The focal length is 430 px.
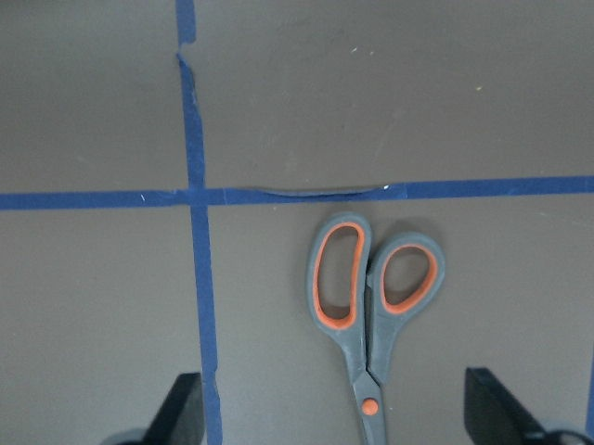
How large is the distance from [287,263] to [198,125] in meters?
0.093

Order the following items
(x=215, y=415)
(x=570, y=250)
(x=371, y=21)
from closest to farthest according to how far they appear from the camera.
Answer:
1. (x=371, y=21)
2. (x=570, y=250)
3. (x=215, y=415)

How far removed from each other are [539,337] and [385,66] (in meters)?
0.185

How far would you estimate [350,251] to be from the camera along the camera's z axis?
0.251 metres

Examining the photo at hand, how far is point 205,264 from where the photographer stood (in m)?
0.253

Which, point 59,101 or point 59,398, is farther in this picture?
point 59,398

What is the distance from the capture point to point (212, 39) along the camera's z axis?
0.759 feet

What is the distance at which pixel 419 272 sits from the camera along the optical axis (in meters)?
0.253

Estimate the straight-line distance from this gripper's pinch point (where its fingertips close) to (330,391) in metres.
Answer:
0.116

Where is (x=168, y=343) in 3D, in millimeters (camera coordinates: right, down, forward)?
(-79, 73, 262)

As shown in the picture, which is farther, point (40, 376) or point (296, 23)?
point (40, 376)

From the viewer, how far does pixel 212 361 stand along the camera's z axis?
0.867 feet

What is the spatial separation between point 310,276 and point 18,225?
0.173 meters

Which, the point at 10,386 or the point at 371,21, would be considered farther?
the point at 10,386

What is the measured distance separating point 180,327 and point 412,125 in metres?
0.180

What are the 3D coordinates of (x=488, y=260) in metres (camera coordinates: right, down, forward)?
(0.111, 0.021, 0.252)

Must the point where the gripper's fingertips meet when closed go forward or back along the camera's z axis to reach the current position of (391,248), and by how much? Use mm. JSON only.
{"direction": "forward", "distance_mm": 84}

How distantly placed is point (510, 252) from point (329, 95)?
138 mm

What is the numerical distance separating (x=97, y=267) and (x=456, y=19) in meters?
0.244

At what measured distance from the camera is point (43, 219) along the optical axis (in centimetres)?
24.9

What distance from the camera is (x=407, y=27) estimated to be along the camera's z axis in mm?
230

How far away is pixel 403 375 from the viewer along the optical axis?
265 millimetres

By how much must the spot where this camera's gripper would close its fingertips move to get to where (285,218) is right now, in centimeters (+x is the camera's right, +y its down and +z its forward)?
(-2.0, -6.1, 8.8)

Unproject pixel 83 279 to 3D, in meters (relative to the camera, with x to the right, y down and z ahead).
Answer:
(-0.128, 0.033, 0.256)

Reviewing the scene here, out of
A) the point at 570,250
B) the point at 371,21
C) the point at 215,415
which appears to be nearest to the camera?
the point at 371,21

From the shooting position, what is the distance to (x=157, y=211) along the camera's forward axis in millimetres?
248

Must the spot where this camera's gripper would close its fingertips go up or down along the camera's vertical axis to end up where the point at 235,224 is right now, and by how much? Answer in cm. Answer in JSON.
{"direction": "up", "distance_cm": 5.7}
